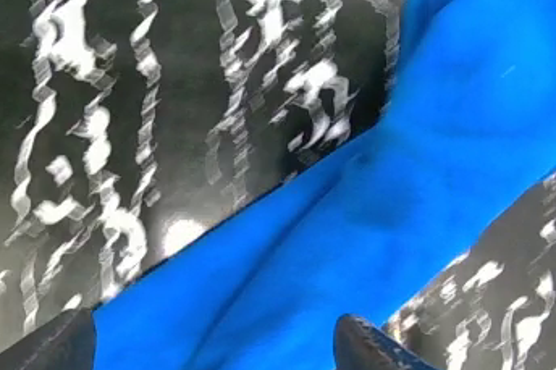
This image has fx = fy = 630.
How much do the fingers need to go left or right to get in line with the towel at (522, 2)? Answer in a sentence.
It comes to 6.1 in to the right.
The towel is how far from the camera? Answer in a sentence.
I'd estimate 12.5 in.
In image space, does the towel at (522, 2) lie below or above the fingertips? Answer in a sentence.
In the shot, the towel at (522, 2) is above the fingertips.
